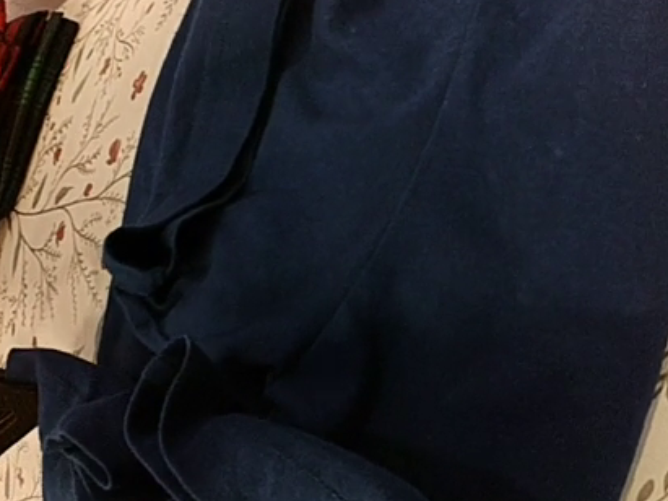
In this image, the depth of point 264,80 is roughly 18.5 centimeters.
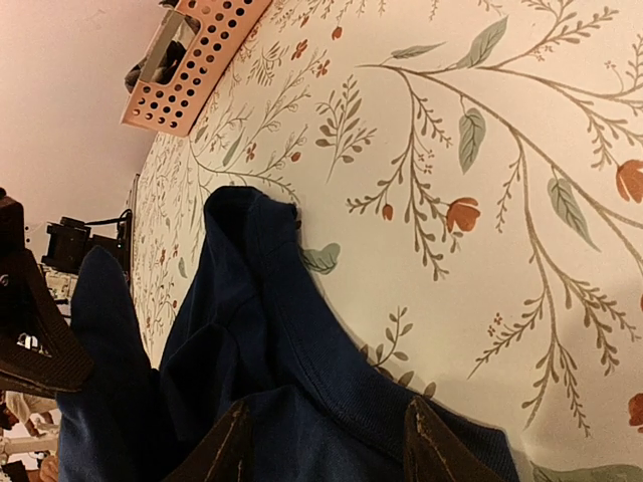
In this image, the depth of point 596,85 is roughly 7.0 centimeters.
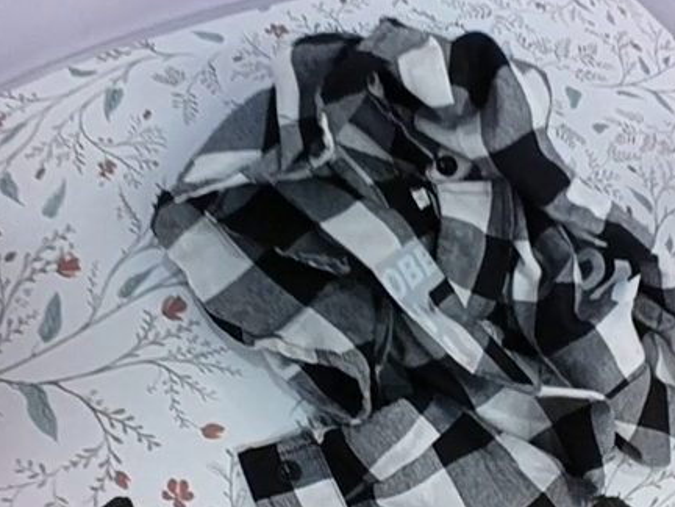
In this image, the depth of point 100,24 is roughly 38.4 centimeters.
